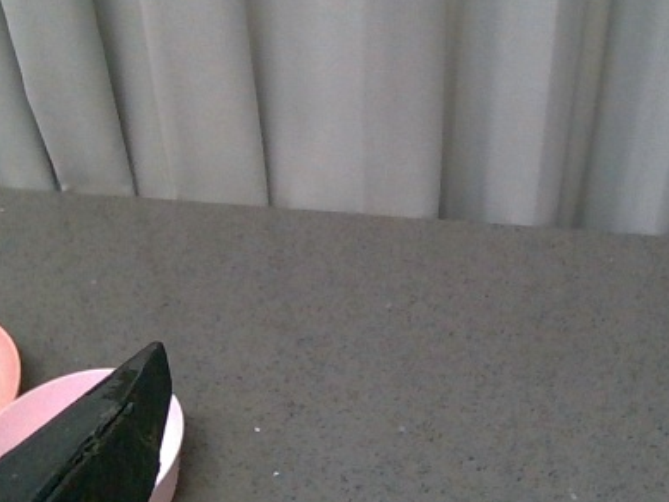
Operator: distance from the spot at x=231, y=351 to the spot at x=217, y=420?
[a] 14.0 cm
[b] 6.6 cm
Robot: [b] 6.6 cm
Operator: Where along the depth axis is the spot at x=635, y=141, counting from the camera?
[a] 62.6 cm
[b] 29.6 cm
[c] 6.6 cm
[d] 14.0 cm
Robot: [a] 62.6 cm
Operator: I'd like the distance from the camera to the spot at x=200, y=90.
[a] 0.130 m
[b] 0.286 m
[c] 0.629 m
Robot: [c] 0.629 m
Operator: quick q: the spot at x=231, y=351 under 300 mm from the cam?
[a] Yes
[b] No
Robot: [b] No
